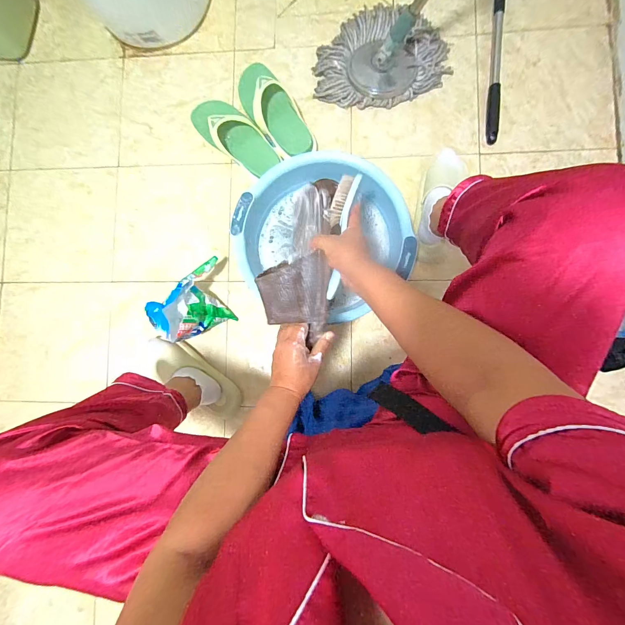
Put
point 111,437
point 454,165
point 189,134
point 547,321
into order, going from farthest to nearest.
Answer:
point 189,134 → point 454,165 → point 111,437 → point 547,321

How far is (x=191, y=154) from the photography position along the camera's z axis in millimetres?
832

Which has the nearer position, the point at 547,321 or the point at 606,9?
the point at 547,321

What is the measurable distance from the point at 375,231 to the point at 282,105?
14.98 inches

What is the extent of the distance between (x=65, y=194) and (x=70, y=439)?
2.648 feet

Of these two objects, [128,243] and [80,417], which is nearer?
[80,417]

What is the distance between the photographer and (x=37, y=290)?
2.894 ft

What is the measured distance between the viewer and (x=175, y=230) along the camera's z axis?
0.850 metres

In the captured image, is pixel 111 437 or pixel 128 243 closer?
pixel 111 437

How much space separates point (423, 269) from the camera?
78.2 centimetres

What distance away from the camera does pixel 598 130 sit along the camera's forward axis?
29.65 inches

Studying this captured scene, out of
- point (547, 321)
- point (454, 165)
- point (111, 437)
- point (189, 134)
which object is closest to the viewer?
point (547, 321)

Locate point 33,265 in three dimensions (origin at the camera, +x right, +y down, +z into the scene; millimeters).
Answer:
(-793, -135, 890)

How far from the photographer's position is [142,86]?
0.830m

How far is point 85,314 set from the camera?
0.852 m

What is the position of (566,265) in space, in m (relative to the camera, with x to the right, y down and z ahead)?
(0.235, -0.044, 0.291)

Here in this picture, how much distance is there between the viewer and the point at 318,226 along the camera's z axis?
1.654 feet

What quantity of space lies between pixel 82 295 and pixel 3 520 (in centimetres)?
70.4

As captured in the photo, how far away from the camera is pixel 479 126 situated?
776 millimetres

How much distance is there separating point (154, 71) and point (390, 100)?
62.8 cm

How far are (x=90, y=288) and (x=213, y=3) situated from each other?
32.96 inches

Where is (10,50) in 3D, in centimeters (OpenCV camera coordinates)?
(-82.0, -71.2, 84.5)

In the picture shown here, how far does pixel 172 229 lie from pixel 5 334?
558 millimetres
